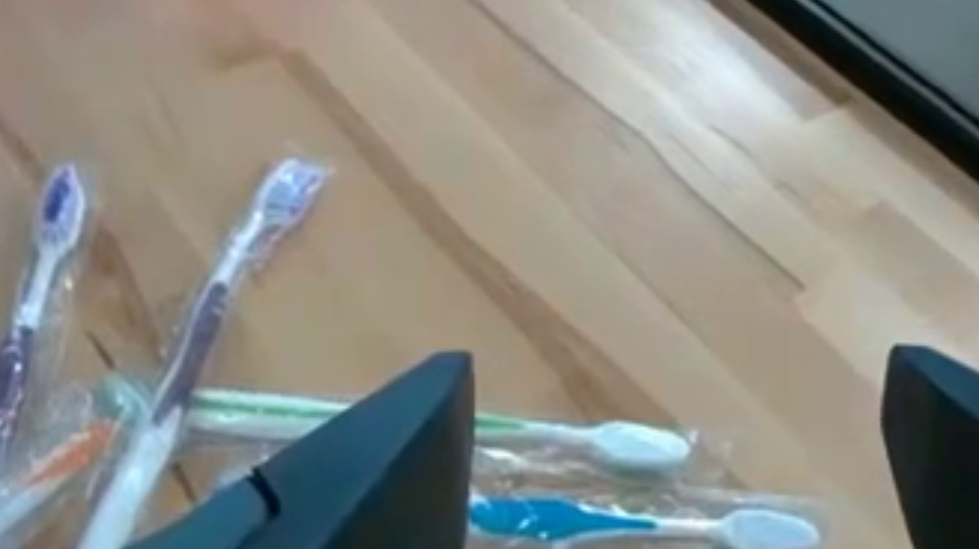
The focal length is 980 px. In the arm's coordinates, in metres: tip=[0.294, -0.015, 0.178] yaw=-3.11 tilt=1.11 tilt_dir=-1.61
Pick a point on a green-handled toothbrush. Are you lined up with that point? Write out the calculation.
Green-handled toothbrush: pixel (246, 416)
Where the gripper would land if it went straight down: below the picture
Gap right in the picture: about -0.099 m
Gap up in the picture: about 0.102 m
Picture right, in the arm's axes = (cos(yaw), sin(yaw)) = (cos(-3.11), sin(-3.11)) = (-1.000, -0.032)
Picture up, in the arm's axes = (-sin(yaw), cos(yaw)) = (0.032, -1.000)
Move = gap right * picture right + gap up * picture up = -0.099 * (-1.000, -0.032) + 0.102 * (0.032, -1.000) = (0.102, -0.099) m
Target = tip + move = (0.294, -0.015) + (0.102, -0.099) = (0.396, -0.114) m
Distance to move = sqrt(0.102^2 + (-0.099)^2) = 0.142 m
Lined up (within 0.02 m)? 0.142 >= 0.02, so no
